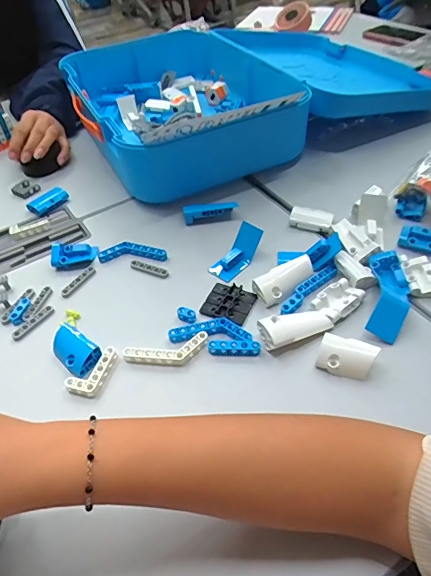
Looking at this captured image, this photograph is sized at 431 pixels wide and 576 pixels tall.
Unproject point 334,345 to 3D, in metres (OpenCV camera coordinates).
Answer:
(0.108, 0.053, 0.393)

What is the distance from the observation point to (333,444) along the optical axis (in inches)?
10.66

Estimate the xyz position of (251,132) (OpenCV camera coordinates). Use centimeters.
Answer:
(4.8, -20.8, 57.7)

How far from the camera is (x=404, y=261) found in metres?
0.459

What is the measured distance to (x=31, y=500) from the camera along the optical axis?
226 mm

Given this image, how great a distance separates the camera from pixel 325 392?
386 mm

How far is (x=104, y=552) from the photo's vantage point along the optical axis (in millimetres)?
300

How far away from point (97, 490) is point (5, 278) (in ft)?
1.054

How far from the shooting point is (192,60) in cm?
81.1

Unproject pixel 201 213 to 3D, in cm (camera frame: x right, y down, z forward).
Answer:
(-1.7, -9.2, 53.2)

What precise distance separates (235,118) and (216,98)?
0.864ft

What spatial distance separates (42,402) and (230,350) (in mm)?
178

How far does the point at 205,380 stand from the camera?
1.301ft

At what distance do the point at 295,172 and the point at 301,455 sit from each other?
1.505 ft

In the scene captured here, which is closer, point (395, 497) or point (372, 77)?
point (395, 497)

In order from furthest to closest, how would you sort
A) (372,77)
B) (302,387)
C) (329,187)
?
(372,77)
(329,187)
(302,387)

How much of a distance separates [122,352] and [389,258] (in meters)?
0.295

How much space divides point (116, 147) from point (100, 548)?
1.381 ft

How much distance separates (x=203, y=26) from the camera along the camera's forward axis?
101.1 centimetres

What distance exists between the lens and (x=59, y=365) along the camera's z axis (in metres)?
0.412

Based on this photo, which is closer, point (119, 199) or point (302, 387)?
point (302, 387)

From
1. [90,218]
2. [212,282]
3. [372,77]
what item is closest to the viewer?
[212,282]

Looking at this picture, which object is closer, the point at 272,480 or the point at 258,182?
the point at 272,480
